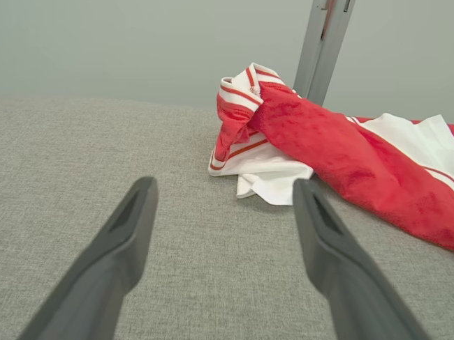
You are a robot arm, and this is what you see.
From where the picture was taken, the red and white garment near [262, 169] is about 28.9 cm away.
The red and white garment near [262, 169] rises 7.3 cm from the work surface.
